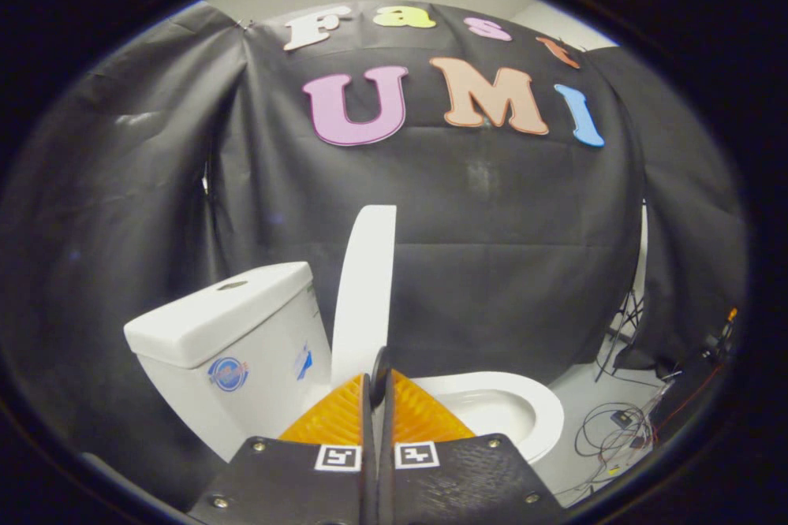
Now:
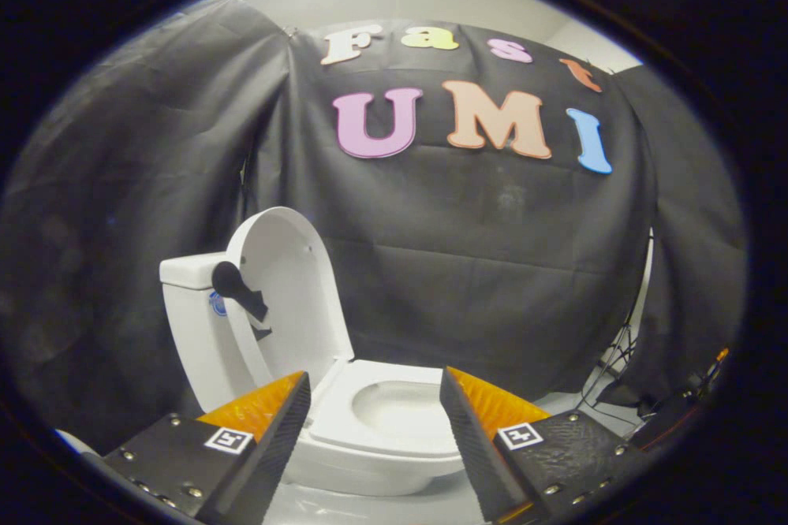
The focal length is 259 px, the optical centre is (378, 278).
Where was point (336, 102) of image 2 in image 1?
[307, 87]
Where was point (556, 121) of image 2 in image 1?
[547, 97]
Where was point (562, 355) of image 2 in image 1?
[580, 330]
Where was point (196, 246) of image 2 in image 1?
[169, 278]
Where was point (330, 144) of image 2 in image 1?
[305, 134]
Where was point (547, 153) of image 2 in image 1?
[545, 129]
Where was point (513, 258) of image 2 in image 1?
[527, 240]
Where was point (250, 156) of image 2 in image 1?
[211, 159]
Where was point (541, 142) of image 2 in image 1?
[537, 118]
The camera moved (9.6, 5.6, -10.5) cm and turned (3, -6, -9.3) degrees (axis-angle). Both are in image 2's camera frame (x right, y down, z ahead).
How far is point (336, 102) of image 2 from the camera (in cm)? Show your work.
Same point in image 1: (307, 87)
Lens distortion: too large to triangulate
Depth ≈ 74.3 cm
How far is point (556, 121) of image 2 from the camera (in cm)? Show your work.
Same point in image 1: (547, 97)
Lens distortion: too large to triangulate
Depth ≈ 57.2 cm
